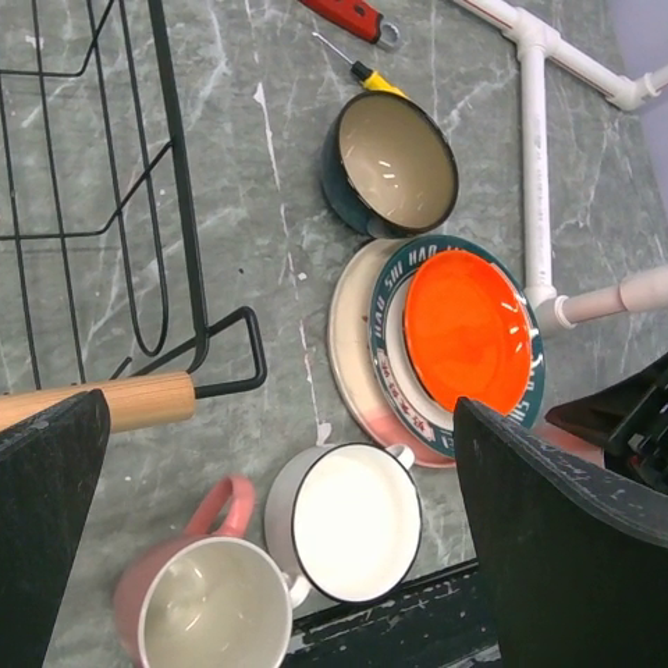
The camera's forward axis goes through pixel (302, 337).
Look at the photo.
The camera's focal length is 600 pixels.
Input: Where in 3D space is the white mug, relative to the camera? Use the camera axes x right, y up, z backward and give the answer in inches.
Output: (1.5, -5.2, -16.8)
